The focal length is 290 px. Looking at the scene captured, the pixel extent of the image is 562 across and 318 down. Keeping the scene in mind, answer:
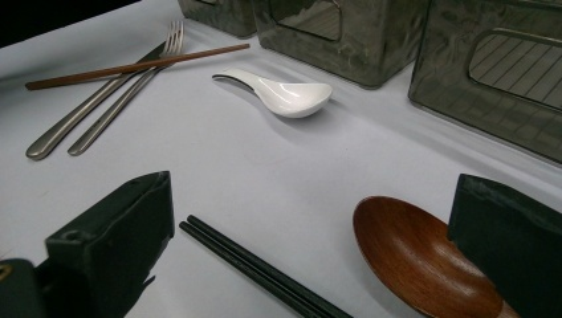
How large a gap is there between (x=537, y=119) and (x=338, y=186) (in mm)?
111

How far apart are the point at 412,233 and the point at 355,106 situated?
0.372 feet

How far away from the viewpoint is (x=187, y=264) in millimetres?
149

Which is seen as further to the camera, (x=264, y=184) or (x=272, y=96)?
(x=272, y=96)

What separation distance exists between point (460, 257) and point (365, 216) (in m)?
0.043

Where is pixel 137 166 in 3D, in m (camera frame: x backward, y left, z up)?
(-0.207, 0.103, -0.005)

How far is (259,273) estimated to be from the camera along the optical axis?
0.139 m

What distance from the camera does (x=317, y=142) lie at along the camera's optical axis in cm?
19.6

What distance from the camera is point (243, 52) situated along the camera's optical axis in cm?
30.8

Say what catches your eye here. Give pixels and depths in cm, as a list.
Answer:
- white ceramic spoon (285,96): 21.9 cm
- brown wooden spoon (418,259): 12.6 cm

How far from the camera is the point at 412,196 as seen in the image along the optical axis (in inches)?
6.17

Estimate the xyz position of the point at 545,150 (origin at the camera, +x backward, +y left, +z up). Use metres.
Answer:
(-0.159, -0.147, 0.005)

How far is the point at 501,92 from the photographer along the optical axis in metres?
0.159

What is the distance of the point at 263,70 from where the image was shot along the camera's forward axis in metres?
0.273

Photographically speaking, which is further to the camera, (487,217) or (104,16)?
(104,16)

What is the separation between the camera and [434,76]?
184mm

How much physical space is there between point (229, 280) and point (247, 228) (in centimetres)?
2.9

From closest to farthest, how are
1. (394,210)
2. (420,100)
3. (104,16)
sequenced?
(394,210)
(420,100)
(104,16)
